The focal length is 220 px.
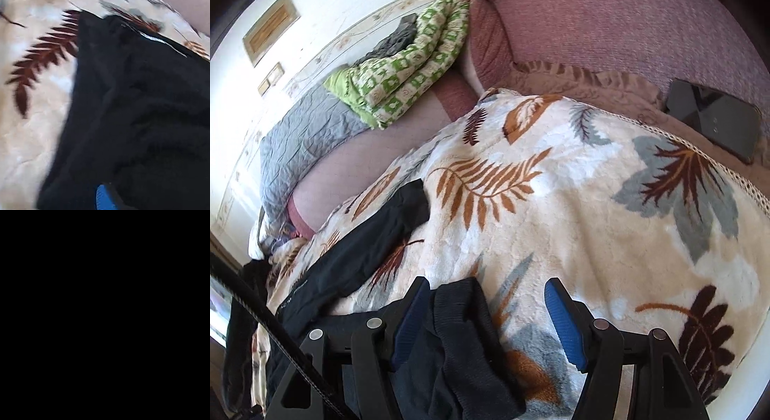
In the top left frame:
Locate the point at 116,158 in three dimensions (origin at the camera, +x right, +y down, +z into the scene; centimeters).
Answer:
(1.0, 3.9, 16.2)

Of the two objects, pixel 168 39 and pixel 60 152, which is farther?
pixel 168 39

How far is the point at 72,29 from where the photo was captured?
281mm

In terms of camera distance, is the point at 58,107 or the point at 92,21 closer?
the point at 58,107

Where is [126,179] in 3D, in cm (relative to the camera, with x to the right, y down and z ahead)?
(1.7, 5.3, 15.8)

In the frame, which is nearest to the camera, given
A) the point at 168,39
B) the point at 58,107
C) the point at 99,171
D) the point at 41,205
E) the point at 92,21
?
the point at 41,205

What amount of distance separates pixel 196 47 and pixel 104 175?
43.3 centimetres

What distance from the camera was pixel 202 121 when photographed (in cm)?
28.2

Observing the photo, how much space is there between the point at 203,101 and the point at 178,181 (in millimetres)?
127

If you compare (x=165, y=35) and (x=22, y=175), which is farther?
(x=165, y=35)

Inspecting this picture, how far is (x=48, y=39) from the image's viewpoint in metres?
0.24

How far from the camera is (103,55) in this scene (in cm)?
24.7

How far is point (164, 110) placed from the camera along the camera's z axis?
25.0 centimetres

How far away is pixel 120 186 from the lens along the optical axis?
153mm

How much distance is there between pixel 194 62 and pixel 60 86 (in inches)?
11.62

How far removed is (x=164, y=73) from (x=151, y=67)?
19 millimetres

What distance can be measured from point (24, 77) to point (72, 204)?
119mm

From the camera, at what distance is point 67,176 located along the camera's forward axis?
0.14 m

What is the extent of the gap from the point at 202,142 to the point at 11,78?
0.763ft

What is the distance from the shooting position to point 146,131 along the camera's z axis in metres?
0.20

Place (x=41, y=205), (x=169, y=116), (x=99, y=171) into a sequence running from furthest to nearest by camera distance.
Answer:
(x=169, y=116), (x=99, y=171), (x=41, y=205)

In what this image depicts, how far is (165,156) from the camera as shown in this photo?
0.20 m

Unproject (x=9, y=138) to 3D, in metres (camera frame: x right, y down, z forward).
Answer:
(-0.067, 0.023, 0.146)
